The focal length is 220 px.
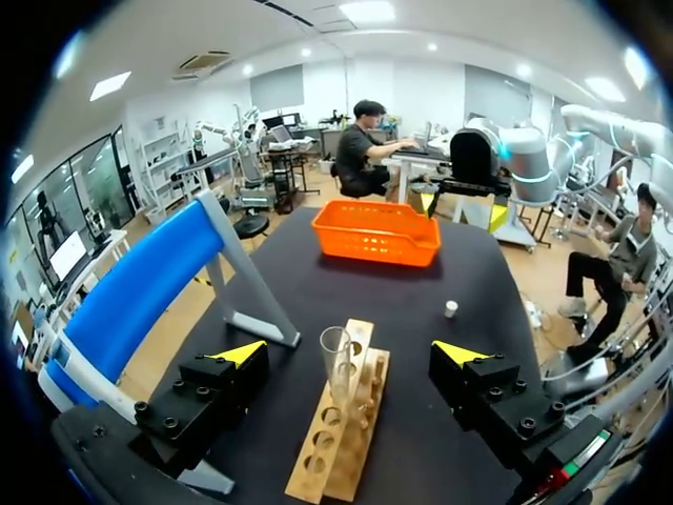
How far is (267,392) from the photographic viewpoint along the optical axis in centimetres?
29.0

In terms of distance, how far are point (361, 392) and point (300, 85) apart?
19.589 feet

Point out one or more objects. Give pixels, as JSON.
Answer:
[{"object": "upright test tube", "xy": [337, 368]}, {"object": "rack", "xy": [342, 447]}]

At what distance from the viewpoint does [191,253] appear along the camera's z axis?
19.8 cm

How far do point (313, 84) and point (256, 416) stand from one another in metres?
5.836

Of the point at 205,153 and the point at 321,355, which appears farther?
the point at 205,153

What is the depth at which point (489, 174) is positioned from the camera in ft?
0.904

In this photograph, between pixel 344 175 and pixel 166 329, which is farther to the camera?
pixel 344 175

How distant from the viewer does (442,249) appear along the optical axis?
558mm

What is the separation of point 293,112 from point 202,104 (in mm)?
2317

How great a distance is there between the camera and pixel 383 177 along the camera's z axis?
5.925ft

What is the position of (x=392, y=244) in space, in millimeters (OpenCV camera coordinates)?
(98, -41, 474)

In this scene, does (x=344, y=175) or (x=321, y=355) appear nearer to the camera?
(x=321, y=355)

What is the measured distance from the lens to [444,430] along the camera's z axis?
23.0 cm

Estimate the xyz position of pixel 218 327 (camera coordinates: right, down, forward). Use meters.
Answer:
(-0.261, 0.130, 0.384)

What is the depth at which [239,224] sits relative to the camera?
1584mm

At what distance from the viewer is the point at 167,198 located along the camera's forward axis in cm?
306.5

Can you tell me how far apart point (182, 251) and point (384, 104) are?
5218 mm
